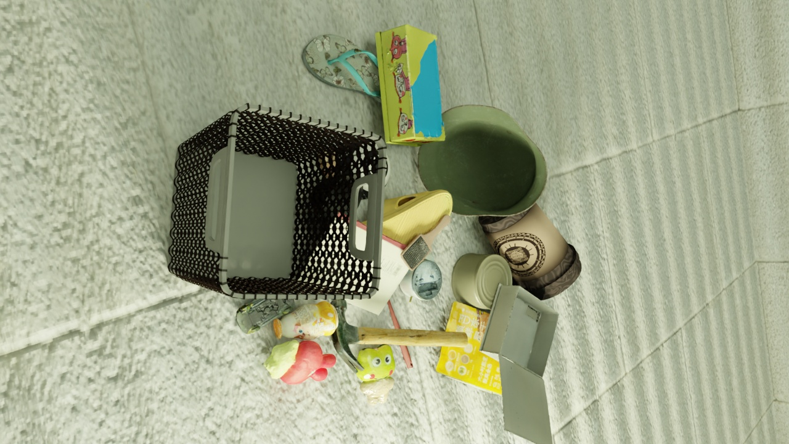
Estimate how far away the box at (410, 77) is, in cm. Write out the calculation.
Edges: (404, 24), (415, 143)
Actual size across the line of sight ≈ 23.7 cm
Size in the image = √((415 - 404)² + (143 - 24)²) = 120 px
Focal length ≈ 570 px
Distance from the camera = focal length · actual size / size in the image = 570 · 23.7 / 120 = 112.6 cm
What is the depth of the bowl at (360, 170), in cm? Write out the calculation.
Edges: (360, 143), (383, 187)
Actual size across the line of sight ≈ 9.6 cm
Size in the image = √((383 - 360)² + (187 - 143)²) = 50 px
Distance from the camera = focal length · actual size / size in the image = 570 · 9.6 / 50 = 109.4 cm
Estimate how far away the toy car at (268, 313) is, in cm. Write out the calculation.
Edges: (240, 329), (292, 300)
Actual size across the line of sight ≈ 10.1 cm
Size in the image = √((292 - 240)² + (329 - 300)²) = 60 px
Distance from the camera = focal length · actual size / size in the image = 570 · 10.1 / 60 = 96.0 cm
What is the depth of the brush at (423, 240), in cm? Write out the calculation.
Edges: (450, 216), (405, 263)
Actual size across the line of sight ≈ 12.8 cm
Size in the image = √((450 - 405)² + (263 - 216)²) = 65 px
Distance from the camera = focal length · actual size / size in the image = 570 · 12.8 / 65 = 112.2 cm
